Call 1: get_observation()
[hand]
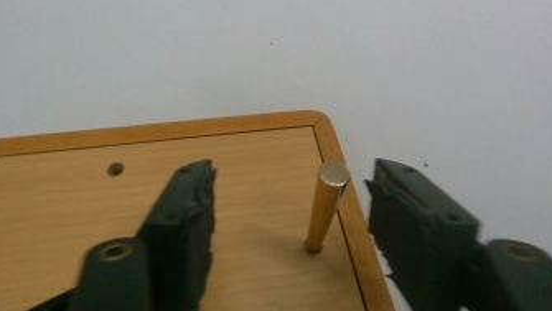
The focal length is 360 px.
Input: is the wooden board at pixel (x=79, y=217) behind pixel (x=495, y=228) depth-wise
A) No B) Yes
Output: A) No
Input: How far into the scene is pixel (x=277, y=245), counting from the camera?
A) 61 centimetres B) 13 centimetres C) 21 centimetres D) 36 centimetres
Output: B) 13 centimetres
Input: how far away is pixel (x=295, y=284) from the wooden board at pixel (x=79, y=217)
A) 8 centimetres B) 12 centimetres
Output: A) 8 centimetres
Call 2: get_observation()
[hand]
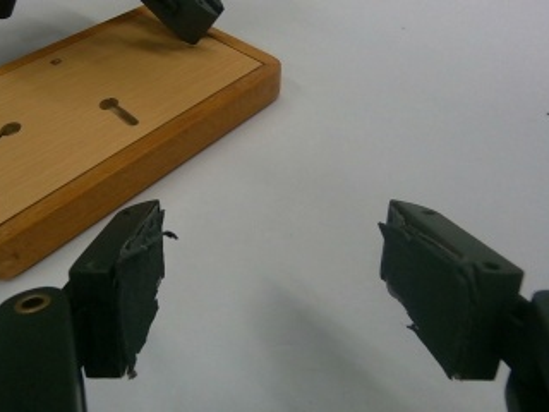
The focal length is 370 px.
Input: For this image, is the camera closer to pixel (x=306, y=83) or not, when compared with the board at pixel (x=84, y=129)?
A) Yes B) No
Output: B) No
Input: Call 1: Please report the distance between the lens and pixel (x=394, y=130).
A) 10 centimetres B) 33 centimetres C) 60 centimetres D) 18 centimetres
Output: D) 18 centimetres
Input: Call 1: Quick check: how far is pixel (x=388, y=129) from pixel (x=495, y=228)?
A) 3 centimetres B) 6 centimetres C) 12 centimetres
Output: B) 6 centimetres
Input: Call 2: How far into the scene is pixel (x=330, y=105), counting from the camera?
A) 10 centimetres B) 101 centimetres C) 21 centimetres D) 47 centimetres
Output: C) 21 centimetres
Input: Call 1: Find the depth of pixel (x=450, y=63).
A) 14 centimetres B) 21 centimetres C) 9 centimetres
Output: B) 21 centimetres
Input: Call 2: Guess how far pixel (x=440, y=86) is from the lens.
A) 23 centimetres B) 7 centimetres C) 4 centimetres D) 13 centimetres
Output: A) 23 centimetres
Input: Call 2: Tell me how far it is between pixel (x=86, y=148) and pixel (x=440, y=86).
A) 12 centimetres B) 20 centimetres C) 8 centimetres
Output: B) 20 centimetres
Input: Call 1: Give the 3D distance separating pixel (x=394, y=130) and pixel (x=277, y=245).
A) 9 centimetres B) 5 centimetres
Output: A) 9 centimetres
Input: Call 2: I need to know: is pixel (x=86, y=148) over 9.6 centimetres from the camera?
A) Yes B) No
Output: A) Yes
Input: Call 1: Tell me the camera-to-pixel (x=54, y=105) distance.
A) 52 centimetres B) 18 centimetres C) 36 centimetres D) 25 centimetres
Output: B) 18 centimetres
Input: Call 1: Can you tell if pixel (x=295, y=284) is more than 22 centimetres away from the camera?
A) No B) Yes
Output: A) No
